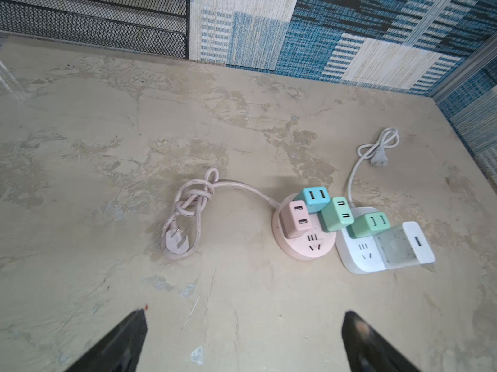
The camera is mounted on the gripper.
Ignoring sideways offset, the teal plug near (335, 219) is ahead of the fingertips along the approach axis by 7.3 in.
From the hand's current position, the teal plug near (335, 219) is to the right.
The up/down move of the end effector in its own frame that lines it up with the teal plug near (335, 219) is 3.8 in down.
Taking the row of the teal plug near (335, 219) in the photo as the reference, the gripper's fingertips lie below it.
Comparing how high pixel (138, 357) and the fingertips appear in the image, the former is lower.
